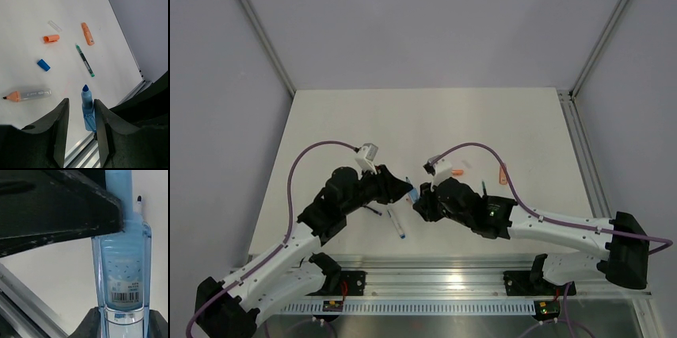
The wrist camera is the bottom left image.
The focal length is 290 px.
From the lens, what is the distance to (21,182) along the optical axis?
10.6 cm

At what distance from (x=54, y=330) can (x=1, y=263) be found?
0.407 ft

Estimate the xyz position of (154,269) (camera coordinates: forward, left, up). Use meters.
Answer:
(0.313, -0.077, -0.016)

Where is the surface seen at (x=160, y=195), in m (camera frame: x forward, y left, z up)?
(0.327, -0.086, 0.067)

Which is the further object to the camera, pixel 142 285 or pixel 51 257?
pixel 51 257

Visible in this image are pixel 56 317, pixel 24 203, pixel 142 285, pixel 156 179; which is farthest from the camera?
pixel 56 317

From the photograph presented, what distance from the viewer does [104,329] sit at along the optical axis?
0.143 m

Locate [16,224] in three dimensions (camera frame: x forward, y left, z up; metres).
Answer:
(0.115, 0.024, 0.011)

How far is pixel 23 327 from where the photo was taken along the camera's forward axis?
1.236 ft

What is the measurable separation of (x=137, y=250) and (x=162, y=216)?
21.1cm

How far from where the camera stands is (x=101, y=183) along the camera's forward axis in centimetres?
13.9

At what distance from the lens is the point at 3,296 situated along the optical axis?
16.10 inches

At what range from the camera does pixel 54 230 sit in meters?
0.115

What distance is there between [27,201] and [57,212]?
0.011m

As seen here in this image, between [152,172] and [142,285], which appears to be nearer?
[142,285]

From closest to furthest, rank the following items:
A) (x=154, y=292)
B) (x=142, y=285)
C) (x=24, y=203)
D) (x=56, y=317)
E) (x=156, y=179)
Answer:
(x=24, y=203), (x=142, y=285), (x=154, y=292), (x=156, y=179), (x=56, y=317)

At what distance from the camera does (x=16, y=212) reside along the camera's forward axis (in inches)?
4.41

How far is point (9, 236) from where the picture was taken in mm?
118

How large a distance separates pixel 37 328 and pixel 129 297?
0.871 feet

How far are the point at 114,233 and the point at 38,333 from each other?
27.6 cm

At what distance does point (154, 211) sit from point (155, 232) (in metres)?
0.025

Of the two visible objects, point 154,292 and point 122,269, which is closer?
point 122,269

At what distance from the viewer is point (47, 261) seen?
14.97 inches
